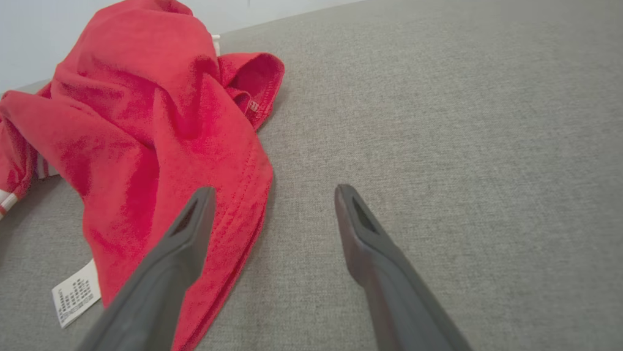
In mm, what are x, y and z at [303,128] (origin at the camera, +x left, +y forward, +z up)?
(5, 202, 31)

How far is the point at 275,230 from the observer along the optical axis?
156mm

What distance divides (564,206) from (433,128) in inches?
2.86

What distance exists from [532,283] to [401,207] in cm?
5.9

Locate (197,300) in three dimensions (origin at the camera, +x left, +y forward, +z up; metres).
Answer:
(0.051, 0.130, -0.057)

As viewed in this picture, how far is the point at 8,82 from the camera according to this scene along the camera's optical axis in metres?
0.65

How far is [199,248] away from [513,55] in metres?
0.24

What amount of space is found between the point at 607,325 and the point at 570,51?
19.0 centimetres

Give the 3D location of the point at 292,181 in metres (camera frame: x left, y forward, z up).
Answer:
(0.011, 0.175, -0.003)

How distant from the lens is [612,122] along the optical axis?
0.544 ft

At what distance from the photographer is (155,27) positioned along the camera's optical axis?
0.649 feet

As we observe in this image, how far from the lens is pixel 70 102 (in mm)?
193

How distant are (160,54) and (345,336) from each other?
0.19 metres

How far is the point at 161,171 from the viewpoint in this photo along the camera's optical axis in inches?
5.90

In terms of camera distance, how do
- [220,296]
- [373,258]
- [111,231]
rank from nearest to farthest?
[373,258] < [220,296] < [111,231]

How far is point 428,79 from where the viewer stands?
215 millimetres

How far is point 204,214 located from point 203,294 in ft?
0.19

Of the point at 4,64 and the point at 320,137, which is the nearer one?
the point at 320,137

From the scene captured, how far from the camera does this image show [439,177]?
0.525 feet

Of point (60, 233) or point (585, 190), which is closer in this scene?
point (585, 190)

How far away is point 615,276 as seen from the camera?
0.392ft

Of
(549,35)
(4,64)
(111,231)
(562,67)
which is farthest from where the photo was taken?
(4,64)
